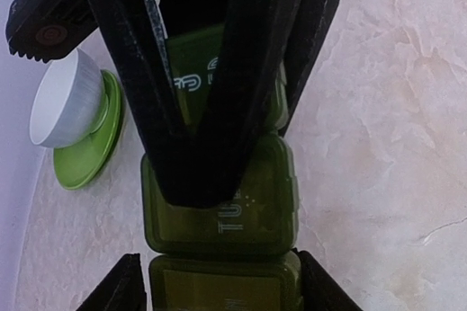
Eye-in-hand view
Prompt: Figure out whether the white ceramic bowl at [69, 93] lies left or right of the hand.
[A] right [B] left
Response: B

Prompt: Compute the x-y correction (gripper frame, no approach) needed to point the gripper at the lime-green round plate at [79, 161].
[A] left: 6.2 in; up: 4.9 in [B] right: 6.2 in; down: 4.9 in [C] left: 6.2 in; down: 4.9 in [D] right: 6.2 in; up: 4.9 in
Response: C

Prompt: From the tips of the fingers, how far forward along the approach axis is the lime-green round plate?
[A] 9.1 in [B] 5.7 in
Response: A

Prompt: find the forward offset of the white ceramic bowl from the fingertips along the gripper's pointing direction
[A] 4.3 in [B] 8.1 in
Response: B

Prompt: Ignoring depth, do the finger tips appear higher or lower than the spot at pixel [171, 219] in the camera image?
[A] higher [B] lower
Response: B

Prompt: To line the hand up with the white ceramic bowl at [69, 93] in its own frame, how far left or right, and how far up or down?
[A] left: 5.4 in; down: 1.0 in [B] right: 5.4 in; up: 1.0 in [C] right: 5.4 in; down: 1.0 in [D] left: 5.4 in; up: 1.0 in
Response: A

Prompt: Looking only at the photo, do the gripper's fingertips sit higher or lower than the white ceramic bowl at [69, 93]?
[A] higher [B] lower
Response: B

